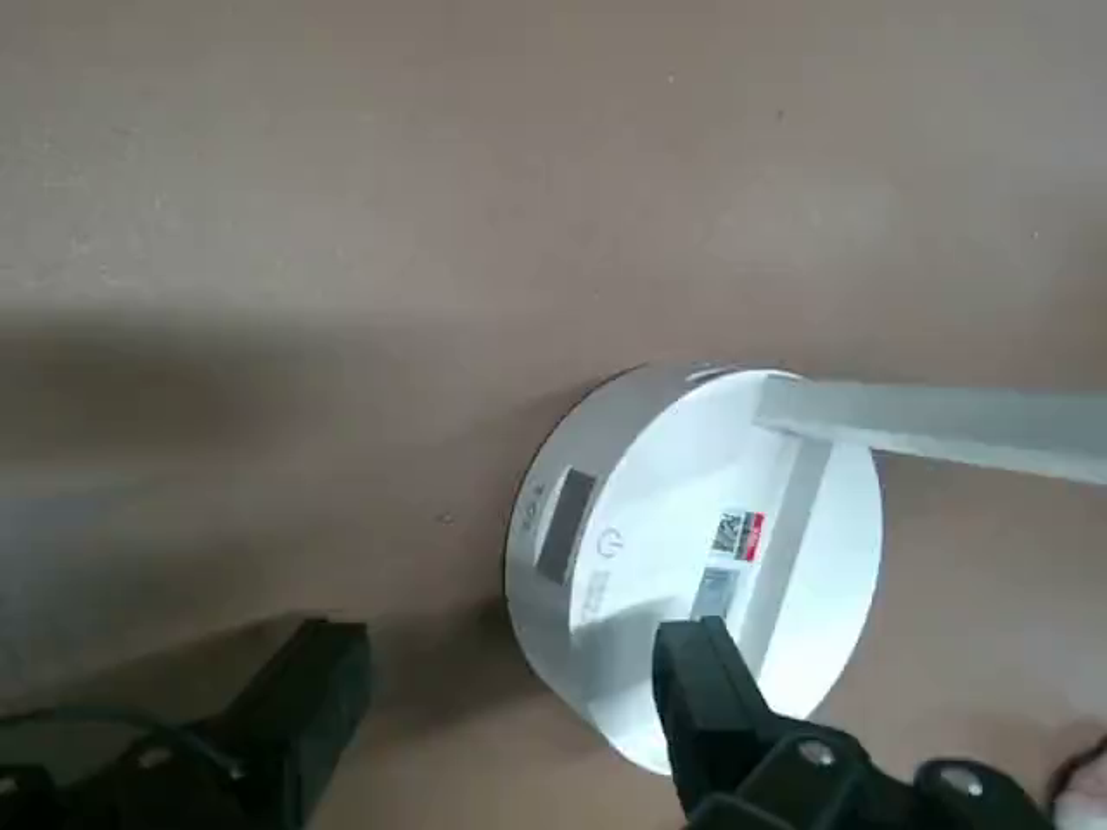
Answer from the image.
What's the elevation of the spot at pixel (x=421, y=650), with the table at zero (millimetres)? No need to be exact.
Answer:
about 0 mm
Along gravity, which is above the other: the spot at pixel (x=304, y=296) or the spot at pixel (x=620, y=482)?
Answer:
the spot at pixel (x=620, y=482)
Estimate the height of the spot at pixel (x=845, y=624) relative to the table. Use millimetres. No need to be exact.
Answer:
about 37 mm
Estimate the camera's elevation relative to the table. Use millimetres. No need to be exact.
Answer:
about 167 mm
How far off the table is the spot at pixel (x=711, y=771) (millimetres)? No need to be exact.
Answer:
about 96 mm
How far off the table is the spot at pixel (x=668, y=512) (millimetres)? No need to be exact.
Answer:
about 36 mm
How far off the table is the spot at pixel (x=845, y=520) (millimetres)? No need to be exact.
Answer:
about 37 mm
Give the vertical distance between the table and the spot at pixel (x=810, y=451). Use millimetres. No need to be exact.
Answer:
about 32 mm
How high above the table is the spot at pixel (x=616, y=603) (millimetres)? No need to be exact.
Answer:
about 36 mm
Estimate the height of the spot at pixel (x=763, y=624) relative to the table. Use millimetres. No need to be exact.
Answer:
about 32 mm
